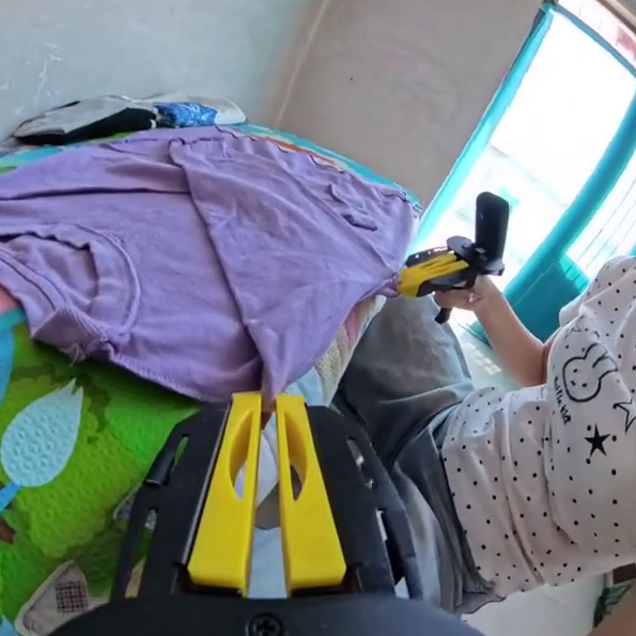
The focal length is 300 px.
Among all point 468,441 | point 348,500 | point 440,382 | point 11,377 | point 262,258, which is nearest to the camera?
point 348,500

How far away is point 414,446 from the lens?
511 millimetres

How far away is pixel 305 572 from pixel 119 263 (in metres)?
0.287

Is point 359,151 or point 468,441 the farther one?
point 359,151

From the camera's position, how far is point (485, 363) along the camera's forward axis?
2.269 metres

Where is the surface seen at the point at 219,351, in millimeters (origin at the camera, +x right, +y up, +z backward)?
(-75, -24, -223)

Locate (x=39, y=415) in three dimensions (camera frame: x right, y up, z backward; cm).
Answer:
(-17.6, -5.1, -13.0)

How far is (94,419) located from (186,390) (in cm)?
6.6

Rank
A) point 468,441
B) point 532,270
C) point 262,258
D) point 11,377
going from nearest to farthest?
point 11,377
point 262,258
point 468,441
point 532,270

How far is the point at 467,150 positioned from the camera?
1765 millimetres

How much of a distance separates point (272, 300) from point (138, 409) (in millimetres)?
151

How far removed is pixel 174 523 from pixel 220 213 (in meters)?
0.359

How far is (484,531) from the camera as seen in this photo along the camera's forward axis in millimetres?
332

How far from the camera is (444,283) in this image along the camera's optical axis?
401mm

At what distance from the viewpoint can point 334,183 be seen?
69.3 centimetres

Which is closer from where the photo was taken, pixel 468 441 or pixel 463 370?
pixel 468 441

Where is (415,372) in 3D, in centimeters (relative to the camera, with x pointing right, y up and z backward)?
(22.0, -11.3, -65.4)

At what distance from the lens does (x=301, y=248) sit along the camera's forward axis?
35.7cm

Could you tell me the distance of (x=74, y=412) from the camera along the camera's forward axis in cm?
14.5

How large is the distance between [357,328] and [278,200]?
217 millimetres

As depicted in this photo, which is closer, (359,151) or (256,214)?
(256,214)

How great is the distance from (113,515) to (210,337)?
0.146 meters

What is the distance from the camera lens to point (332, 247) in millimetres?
389
